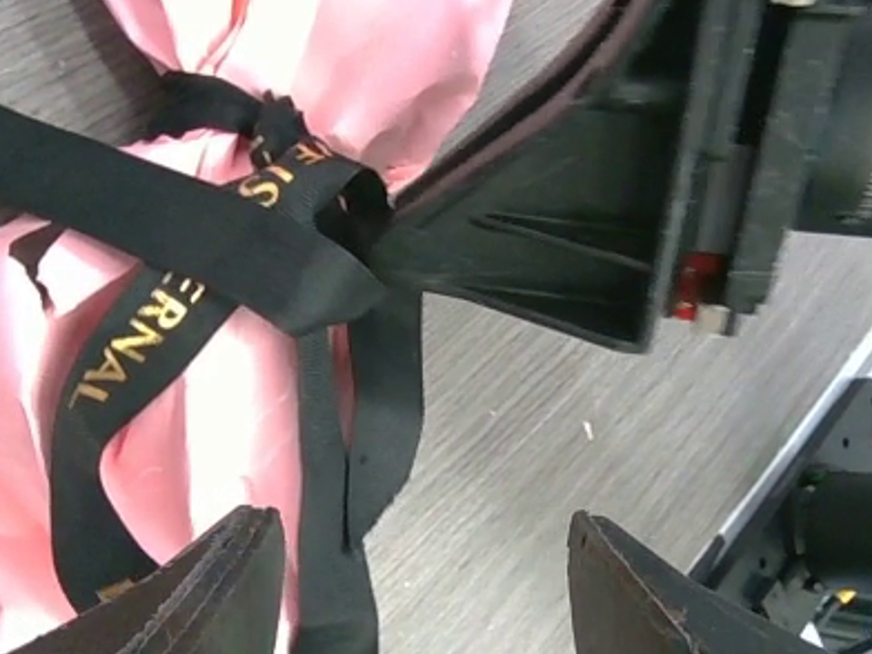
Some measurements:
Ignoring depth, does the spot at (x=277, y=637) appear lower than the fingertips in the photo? Yep
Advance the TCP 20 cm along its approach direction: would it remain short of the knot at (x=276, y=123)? Nope
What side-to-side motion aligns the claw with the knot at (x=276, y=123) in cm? Left by 3.9 cm
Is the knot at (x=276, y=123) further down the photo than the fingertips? Nope
